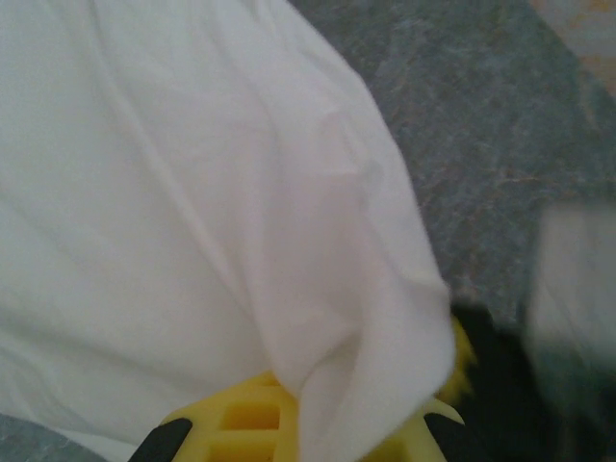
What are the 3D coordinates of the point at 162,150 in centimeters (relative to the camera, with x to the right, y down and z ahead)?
(-9.8, -5.7, 26.3)

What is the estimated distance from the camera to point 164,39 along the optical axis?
11.36 inches

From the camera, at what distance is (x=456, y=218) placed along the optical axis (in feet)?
1.067

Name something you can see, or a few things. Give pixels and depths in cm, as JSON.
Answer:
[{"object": "t-shirt", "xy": [192, 193], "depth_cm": 25.3}]

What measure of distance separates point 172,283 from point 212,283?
24 millimetres

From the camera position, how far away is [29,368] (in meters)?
0.213

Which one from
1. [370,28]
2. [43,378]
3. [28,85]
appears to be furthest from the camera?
[370,28]

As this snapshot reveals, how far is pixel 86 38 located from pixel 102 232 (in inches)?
5.96

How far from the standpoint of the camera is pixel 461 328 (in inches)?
5.62

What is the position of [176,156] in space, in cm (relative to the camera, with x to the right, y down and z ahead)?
(-8.8, -5.2, 26.1)

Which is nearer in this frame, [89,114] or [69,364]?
[69,364]

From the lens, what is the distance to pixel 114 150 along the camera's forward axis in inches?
10.18

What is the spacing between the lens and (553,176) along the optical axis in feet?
1.216

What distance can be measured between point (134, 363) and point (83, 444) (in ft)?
0.180

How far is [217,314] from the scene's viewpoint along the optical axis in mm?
226

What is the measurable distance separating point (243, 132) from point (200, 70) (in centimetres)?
6.8

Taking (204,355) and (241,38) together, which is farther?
(241,38)

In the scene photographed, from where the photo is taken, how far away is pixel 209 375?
21.2 cm
